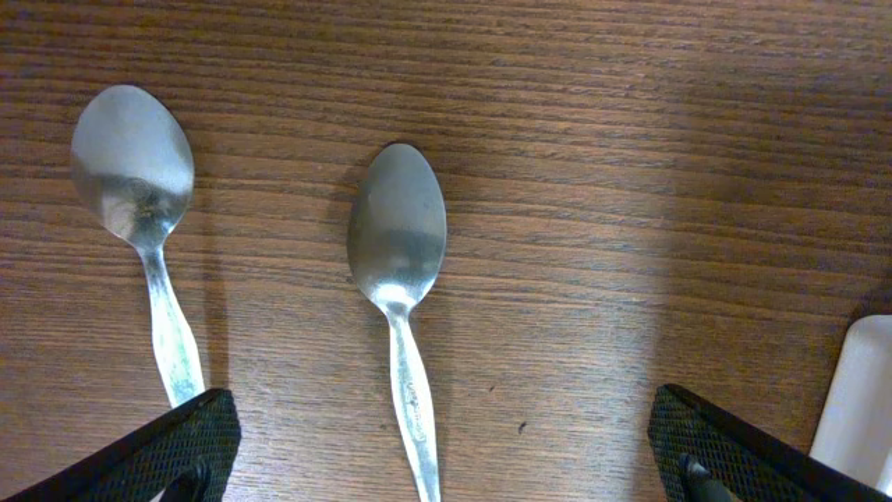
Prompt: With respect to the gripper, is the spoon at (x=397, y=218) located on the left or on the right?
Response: Should be left.

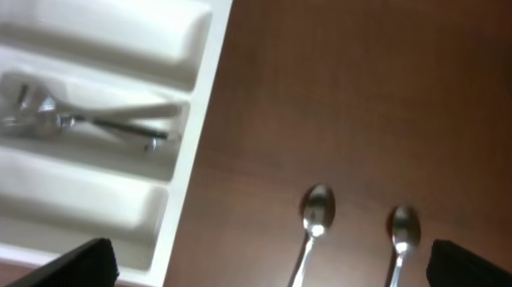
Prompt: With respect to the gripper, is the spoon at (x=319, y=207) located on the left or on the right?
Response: Should be right.

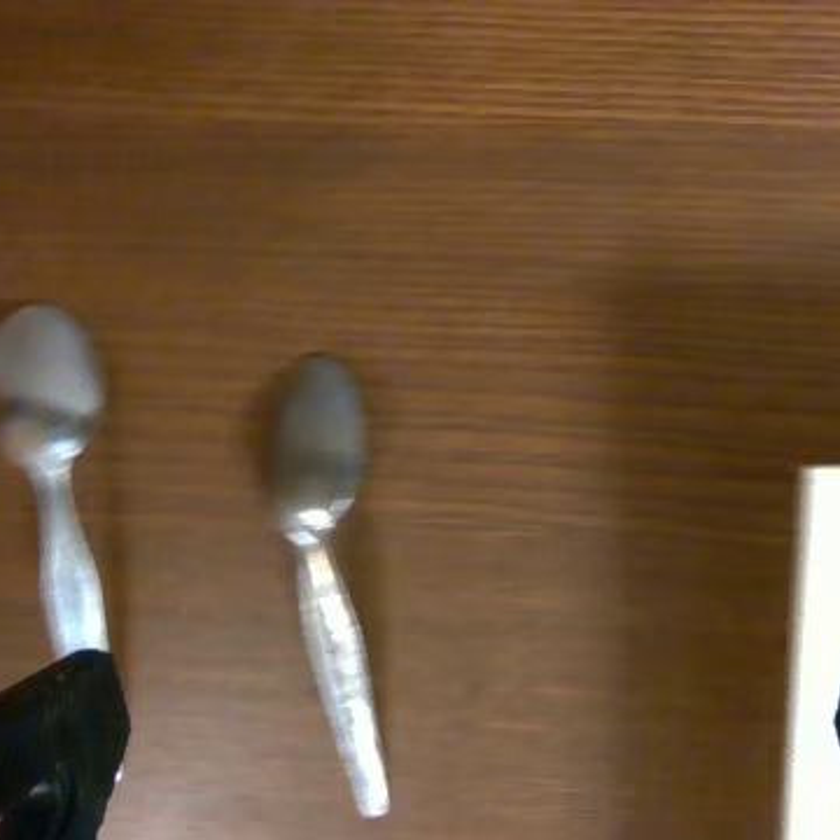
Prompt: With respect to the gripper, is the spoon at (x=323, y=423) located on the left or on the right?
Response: Should be left.

